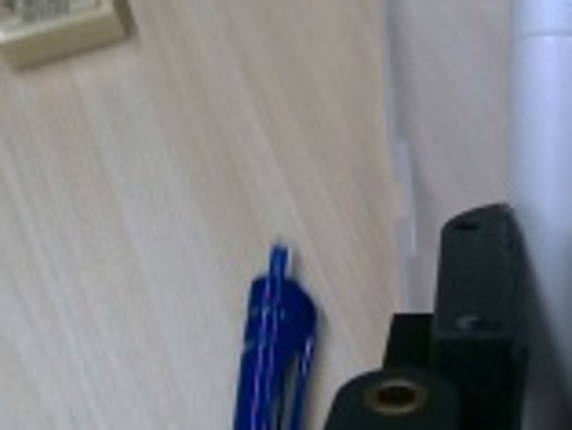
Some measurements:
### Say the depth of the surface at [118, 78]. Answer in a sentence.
Looking through the camera, the surface at [118, 78] is about 23.4 cm away.

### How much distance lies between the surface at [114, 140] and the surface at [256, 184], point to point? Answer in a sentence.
The distance from the surface at [114, 140] to the surface at [256, 184] is 4.0 cm.

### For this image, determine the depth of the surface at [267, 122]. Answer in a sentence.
The z-distance from the camera to the surface at [267, 122] is 22.1 cm.

